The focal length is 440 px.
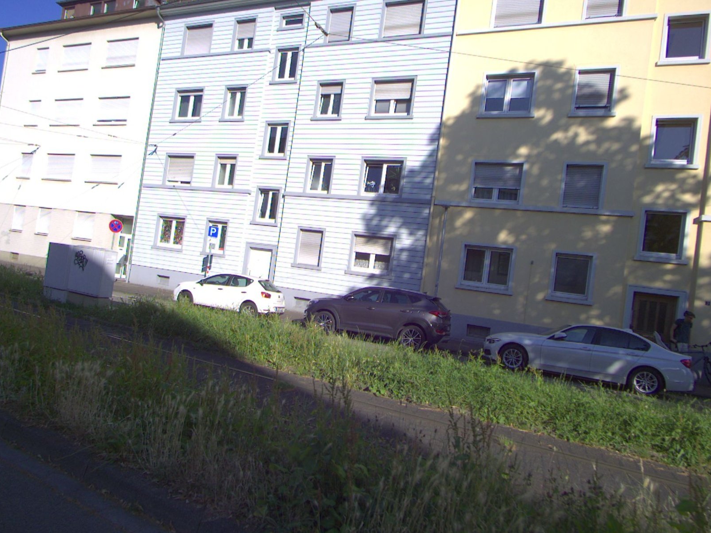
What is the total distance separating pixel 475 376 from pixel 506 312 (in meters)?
9.41

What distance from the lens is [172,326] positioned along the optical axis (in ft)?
27.6

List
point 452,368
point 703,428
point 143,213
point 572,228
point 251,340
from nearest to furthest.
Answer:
point 703,428
point 452,368
point 251,340
point 572,228
point 143,213

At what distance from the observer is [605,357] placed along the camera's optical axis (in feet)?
34.4

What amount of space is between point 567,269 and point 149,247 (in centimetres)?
1828

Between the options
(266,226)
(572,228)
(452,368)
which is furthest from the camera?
(266,226)

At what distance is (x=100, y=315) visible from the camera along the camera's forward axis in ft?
31.1

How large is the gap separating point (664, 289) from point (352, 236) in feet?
34.5

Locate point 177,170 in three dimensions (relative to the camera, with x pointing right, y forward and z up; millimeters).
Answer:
(-8688, 21111, 4484)

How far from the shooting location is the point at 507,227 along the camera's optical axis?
1571cm

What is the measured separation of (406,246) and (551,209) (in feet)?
16.7

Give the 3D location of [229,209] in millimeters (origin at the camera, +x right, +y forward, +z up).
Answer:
(-5723, 19681, 2485)

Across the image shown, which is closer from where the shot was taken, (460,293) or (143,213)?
(460,293)

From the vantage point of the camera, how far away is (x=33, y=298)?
10463 mm

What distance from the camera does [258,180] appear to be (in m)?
19.4

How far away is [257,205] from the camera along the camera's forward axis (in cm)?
1949

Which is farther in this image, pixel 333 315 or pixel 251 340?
pixel 333 315

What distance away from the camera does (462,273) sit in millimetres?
16192

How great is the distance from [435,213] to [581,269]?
5224 millimetres

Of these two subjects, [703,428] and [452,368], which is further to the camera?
[452,368]

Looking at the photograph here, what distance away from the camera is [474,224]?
52.7ft

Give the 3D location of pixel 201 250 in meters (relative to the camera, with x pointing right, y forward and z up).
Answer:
(-7.17, 20.04, 0.70)

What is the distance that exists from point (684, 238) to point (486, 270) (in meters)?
5.88
